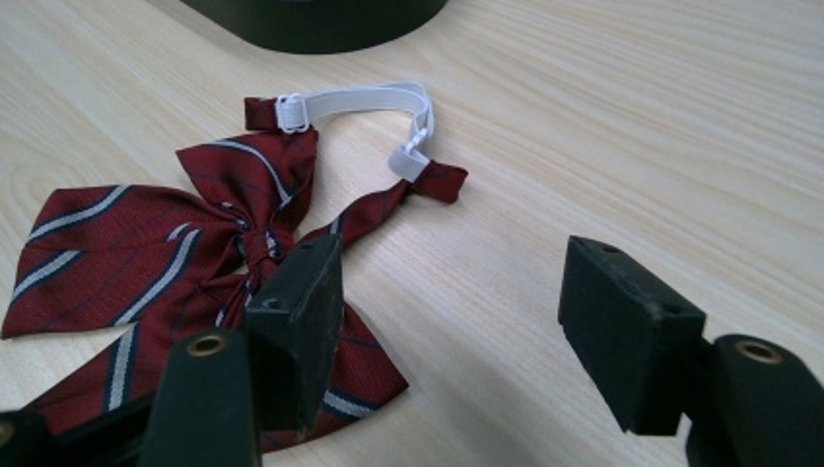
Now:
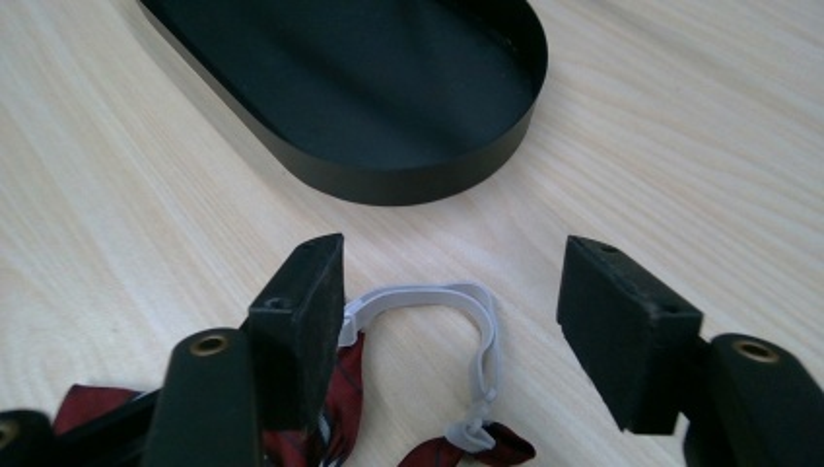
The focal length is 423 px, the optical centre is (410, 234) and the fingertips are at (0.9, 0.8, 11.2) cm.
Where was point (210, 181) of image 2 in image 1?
[176, 55]
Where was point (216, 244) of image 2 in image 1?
[183, 94]
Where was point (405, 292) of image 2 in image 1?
[350, 93]
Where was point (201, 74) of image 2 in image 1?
out of view
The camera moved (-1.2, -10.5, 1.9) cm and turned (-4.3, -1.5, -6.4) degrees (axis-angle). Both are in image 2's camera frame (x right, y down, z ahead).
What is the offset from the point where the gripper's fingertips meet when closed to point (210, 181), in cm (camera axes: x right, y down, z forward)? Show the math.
Match in image 1: (176, 55)
Lens distortion: small
With the camera's turn undone = (176, 55) rotated by (4.3, 1.5, 6.4) degrees = (205, -6)
Parallax in y = -6 - 181 = -187 px
Pixels from centre = -6 - 234 = -240 px
Depth = (focal length · move down - pixels from centre · move ahead) / parallax = (423 · (-10.5) - (-240) · 1.9) / (-187) = (-4441.5 - (-456)) / (-187) = -3985.5 / (-187) = 21.3 cm
Right of the camera = (x - centre x) · depth / focal length = (210 - 410) · 21.3 / 423 = -10.1 cm
Down from the camera = (y - centre y) · depth / focal length = (181 - 234) · 21.3 / 423 = -2.7 cm
From the fingertips = (right, down, depth) - fingertips = (-10.1, -2.7, 21.3) - (0.9, 0.8, 11.2) = (-11.0, -3.5, 10.1) cm
Would the fingertips close on that exact spot? no
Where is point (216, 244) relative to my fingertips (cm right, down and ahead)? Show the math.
Match in image 1: (183, 94)
Lens distortion: small
With the camera's turn undone = (183, 94) rotated by (4.3, 1.5, 6.4) degrees = (209, 35)
Parallax in y = 35 - 244 = -209 px
Pixels from centre = 35 - 234 = -199 px
Depth = (focal length · move down - pixels from centre · move ahead) / parallax = (423 · (-10.5) - (-199) · 1.9) / (-209) = (-4441.5 - (-378.1)) / (-209) = -4063.4 / (-209) = 19.4 cm
Right of the camera = (x - centre x) · depth / focal length = (216 - 410) · 19.4 / 423 = -8.9 cm
Down from the camera = (y - centre y) · depth / focal length = (244 - 234) · 19.4 / 423 = 0.5 cm
From the fingertips = (right, down, depth) - fingertips = (-8.9, 0.5, 19.4) - (0.9, 0.8, 11.2) = (-9.8, -0.3, 8.2) cm
Would the fingertips close on that exact spot? no
